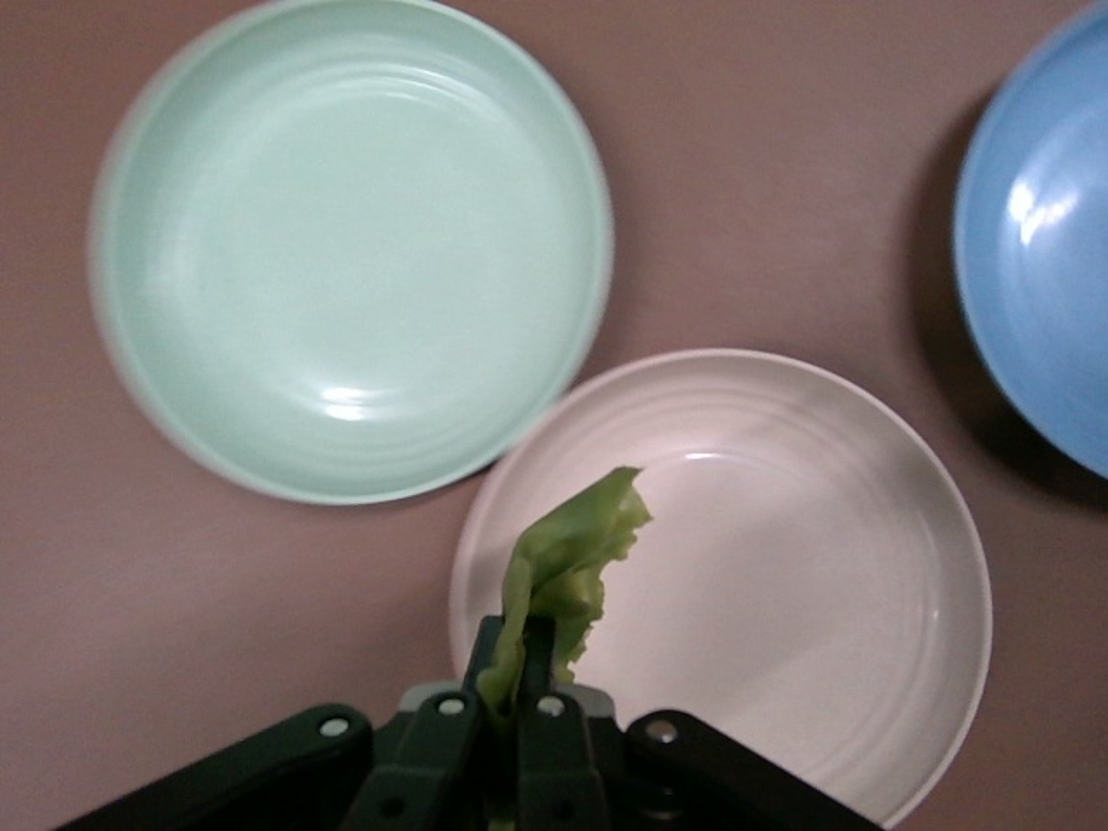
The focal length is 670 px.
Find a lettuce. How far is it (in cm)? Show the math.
Location: (570, 563)
Edges: (507, 567), (601, 612)
Apparent span = sqrt((601 - 507)^2 + (612 - 567)^2) = 104 px
Real span ≈ 2.4 cm
Distance from the camera = focal length * real span / apparent span = 670 * 2.4 / 104 = 15.5 cm
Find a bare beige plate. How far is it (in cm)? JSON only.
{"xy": [814, 570], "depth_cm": 26.4}
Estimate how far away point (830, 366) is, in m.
0.272
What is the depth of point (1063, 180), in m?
0.266
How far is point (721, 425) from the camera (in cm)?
26.3
